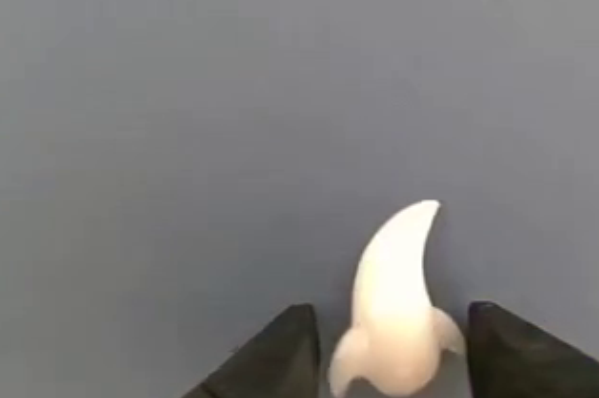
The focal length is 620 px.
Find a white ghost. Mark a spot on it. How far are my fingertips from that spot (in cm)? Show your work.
Where the fingertips would meet: at (387, 342), depth: about 10.9 cm
White ghost: at (395, 339), depth: about 9.6 cm
Forward = object depth - fingertip depth = 9.6 - 10.9 = -1.3 cm
Right of the fingertips: about 0.0 cm
Down from the fingertips: about -0.3 cm
Distance = sqrt(forward^2 + right^2 + down^2) = sqrt((-1.3)^2 + 0.0^2 + (-0.3)^2) = 1.3 cm
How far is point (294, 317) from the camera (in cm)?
9.8
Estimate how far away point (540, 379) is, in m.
0.077
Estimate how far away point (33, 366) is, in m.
0.099
